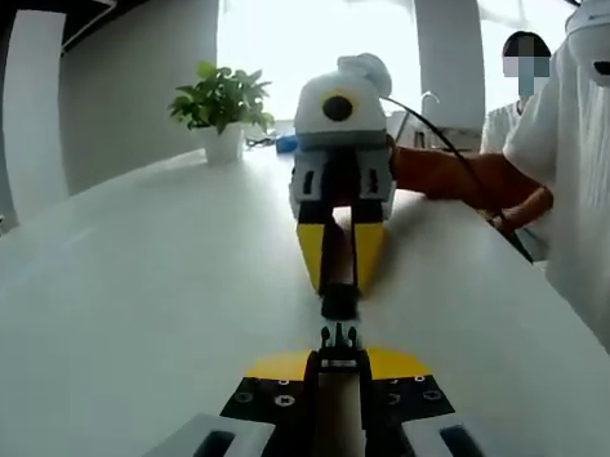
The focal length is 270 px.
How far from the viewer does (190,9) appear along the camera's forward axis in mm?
1681

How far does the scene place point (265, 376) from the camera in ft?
0.280

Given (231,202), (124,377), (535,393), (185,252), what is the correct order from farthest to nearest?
(231,202) → (185,252) → (124,377) → (535,393)

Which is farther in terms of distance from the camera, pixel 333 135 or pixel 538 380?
pixel 333 135

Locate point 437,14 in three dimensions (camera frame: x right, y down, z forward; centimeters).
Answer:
(102.7, -174.2, 150.8)

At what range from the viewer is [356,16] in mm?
1713

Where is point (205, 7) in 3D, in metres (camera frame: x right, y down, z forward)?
(-0.927, -1.913, 1.686)

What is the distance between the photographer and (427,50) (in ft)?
5.468

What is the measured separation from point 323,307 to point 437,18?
244.1cm

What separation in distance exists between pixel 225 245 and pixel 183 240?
0.060m

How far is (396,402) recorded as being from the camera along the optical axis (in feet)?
0.204

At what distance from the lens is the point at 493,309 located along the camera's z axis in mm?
144

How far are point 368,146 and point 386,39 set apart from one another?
219.6 centimetres

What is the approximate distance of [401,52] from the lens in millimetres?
1773

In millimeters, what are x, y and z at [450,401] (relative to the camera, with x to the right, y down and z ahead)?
(65, 81, 95)

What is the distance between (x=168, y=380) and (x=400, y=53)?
7.816 feet

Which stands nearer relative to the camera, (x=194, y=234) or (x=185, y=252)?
(x=185, y=252)

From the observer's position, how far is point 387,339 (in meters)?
0.140

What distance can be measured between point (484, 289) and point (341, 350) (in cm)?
12.0

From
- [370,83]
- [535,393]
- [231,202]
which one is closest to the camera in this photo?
[535,393]

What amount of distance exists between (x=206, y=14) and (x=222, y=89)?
70.21 inches

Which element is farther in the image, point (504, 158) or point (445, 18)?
point (445, 18)

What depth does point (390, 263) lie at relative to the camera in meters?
0.215
